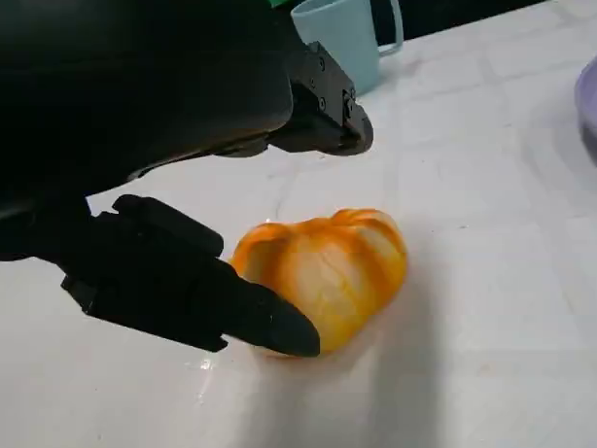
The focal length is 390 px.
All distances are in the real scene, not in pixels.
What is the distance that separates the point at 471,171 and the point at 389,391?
17.3 centimetres

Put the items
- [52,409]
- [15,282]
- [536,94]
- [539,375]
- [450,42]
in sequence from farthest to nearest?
[450,42] → [15,282] → [536,94] → [52,409] → [539,375]

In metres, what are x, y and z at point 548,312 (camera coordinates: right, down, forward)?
(0.119, 0.042, 0.180)

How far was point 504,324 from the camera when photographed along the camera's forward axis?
183mm

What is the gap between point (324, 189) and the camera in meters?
0.318

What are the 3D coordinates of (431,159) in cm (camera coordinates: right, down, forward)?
(10.4, -5.1, 30.1)

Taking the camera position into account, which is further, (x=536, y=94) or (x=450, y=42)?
(x=450, y=42)

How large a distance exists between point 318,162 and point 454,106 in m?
0.136

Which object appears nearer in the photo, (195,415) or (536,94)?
(195,415)

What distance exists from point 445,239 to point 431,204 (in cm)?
3.6

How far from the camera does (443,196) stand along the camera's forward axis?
0.265 meters

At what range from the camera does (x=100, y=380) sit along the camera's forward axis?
0.243 m

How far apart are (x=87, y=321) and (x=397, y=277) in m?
0.237

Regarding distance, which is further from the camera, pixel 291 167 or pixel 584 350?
pixel 291 167

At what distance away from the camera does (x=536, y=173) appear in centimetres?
25.2

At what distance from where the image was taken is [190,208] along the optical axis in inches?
14.52

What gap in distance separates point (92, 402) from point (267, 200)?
0.193 m

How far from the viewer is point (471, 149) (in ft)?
0.968

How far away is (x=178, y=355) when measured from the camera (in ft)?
0.779

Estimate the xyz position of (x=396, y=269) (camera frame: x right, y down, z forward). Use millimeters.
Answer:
(49, 23, 191)

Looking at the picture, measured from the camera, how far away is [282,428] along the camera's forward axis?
181 millimetres

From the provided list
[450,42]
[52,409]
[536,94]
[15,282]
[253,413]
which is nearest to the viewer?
[253,413]

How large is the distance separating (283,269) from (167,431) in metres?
0.112
